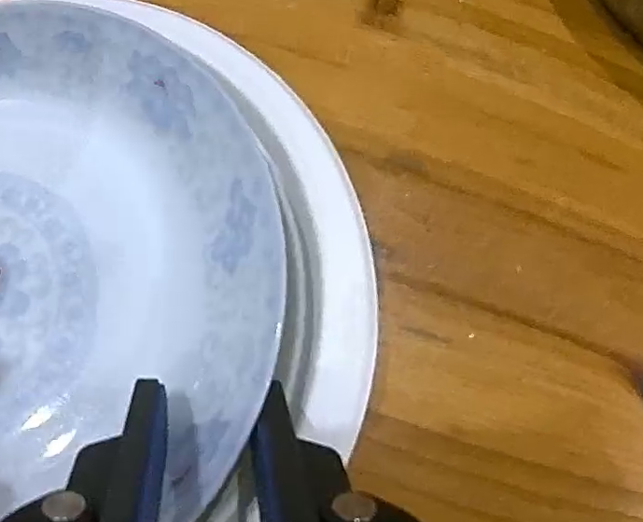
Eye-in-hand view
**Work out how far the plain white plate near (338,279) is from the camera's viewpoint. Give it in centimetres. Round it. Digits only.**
14

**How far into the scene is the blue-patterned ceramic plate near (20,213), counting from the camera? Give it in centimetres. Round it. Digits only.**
14

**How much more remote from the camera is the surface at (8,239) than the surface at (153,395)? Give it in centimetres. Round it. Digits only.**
3

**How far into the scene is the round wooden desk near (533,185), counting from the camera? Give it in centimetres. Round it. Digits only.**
19

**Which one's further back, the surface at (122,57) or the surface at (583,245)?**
surface at (583,245)

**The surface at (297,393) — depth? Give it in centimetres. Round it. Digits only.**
13

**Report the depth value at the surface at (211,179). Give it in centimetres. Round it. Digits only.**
14

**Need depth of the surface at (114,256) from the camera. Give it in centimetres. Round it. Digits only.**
14

